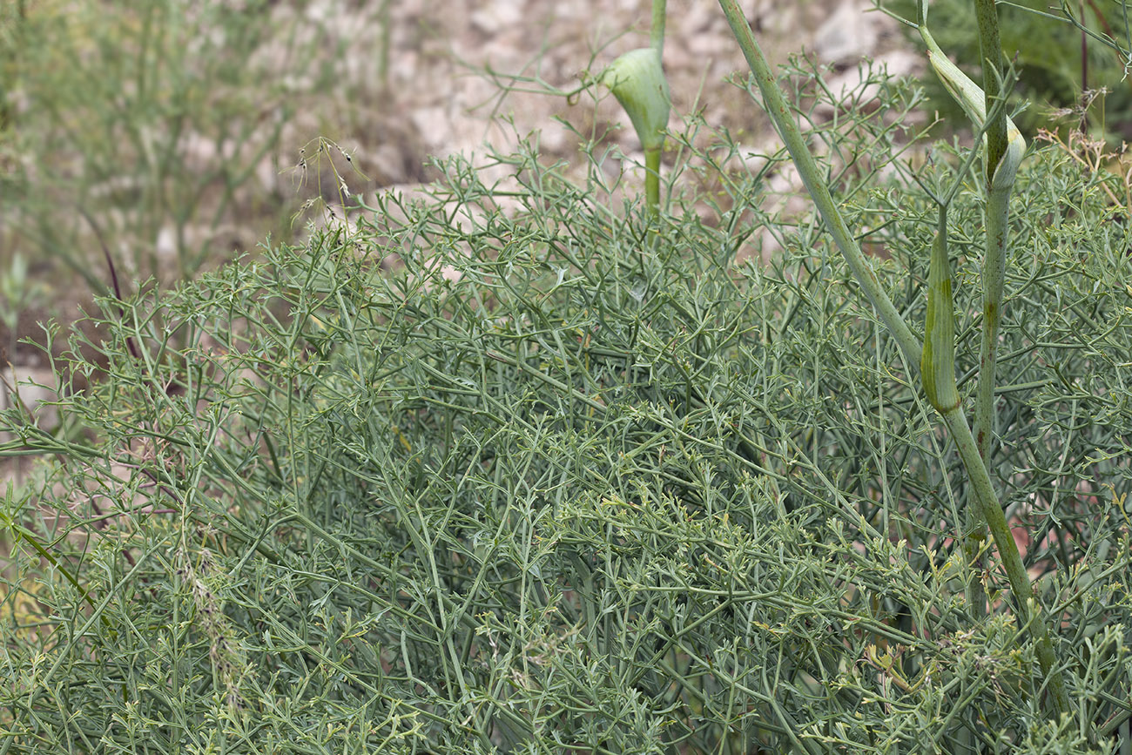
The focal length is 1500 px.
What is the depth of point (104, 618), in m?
0.767
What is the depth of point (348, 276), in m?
0.796
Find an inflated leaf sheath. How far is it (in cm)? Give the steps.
Position in the image: (641, 93)
Edges: (629, 51), (657, 148)
Span in pixels = sqrt((657 - 629)^2 + (148 - 51)^2) = 101 px
Actual span ≈ 6.4 cm
Distance from the camera = focal length * actual span / span in pixels = 1500 * 6.4 / 101 = 95.0 cm
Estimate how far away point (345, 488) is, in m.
0.830
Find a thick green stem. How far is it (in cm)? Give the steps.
Position in the image: (1008, 558)
Edges: (952, 408), (1067, 710)
Span in pixels = sqrt((1067 - 952)^2 + (710 - 408)^2) = 323 px
Actual span ≈ 14.7 cm
Distance from the camera = focal length * actual span / span in pixels = 1500 * 14.7 / 323 = 68.3 cm
